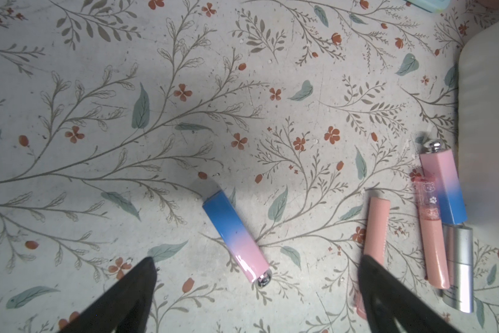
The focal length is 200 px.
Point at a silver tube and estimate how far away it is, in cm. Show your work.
Location: (459, 271)
Edges: (457, 309), (458, 225)
Size in pixels = √((458 - 457)² + (309 - 225)²) = 84 px
True size ≈ 8.2 cm
Depth = focal length · true size / size in pixels = 200 · 8.2 / 84 = 19.5 cm
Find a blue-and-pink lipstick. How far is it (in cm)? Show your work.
Location: (235, 236)
Edges: (211, 196), (266, 284)
Size in pixels = √((266 - 211)² + (284 - 196)²) = 104 px
True size ≈ 8.1 cm
Depth = focal length · true size / size in pixels = 200 · 8.1 / 104 = 15.6 cm
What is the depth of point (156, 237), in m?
0.164
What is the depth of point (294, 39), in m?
0.199
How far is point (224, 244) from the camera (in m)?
0.174
